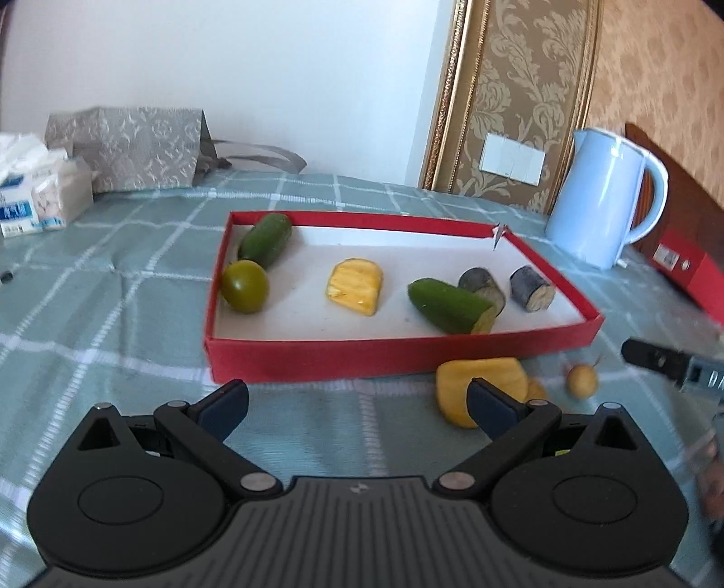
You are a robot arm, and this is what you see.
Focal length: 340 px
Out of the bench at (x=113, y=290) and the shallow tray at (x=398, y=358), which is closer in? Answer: The shallow tray sits closer.
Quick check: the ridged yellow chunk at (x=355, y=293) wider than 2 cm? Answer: yes
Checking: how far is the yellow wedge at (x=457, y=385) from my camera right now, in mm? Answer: It's about 176 mm away.
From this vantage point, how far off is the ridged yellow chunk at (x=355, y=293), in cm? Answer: About 24 cm.
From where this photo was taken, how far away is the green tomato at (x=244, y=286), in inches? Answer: I'd say 8 in.
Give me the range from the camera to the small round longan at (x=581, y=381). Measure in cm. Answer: It's about 20 cm away.
